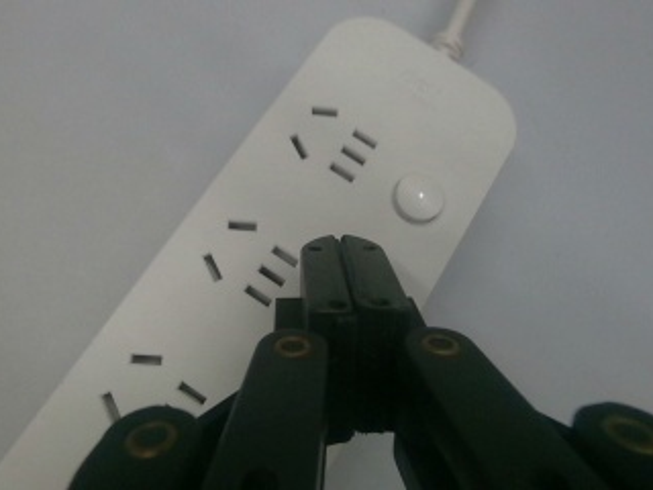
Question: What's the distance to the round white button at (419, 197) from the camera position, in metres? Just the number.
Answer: 0.125

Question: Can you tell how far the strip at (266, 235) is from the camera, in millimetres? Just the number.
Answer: 121

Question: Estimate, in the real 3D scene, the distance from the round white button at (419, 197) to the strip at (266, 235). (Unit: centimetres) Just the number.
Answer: 4.4

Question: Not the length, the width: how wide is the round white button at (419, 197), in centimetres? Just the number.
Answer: 1.4

